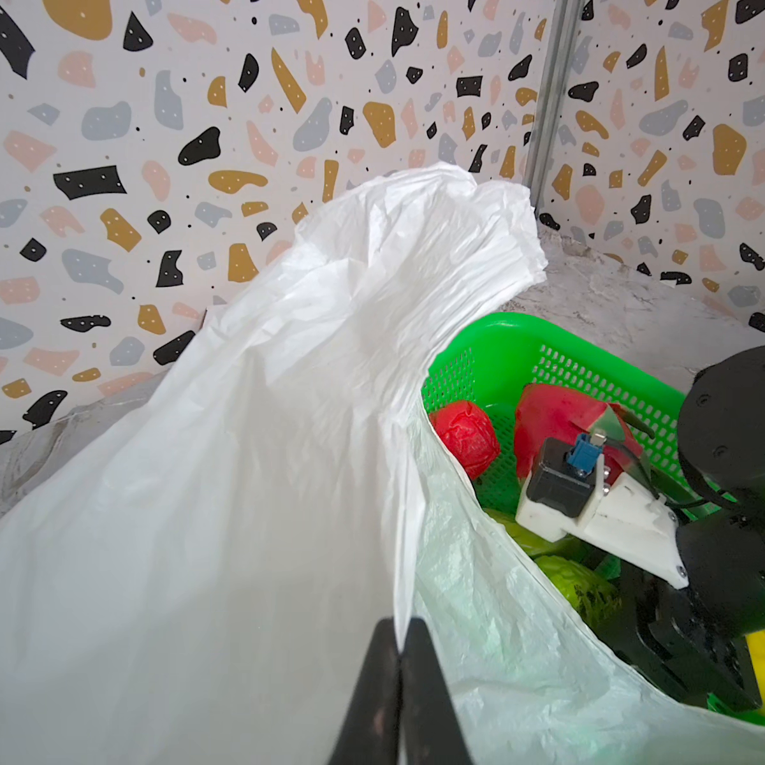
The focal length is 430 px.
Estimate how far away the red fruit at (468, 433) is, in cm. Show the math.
True size ≈ 6.1 cm
Opposite edges: (447, 405), (491, 463)
Size in pixels = sqrt((491 - 447)^2 + (463 - 405)^2) = 73 px
Distance = focal length * true size / size in pixels = 430 * 6.1 / 73 = 35.9 cm
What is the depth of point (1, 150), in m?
0.354
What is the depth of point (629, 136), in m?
0.665
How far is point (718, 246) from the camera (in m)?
0.640
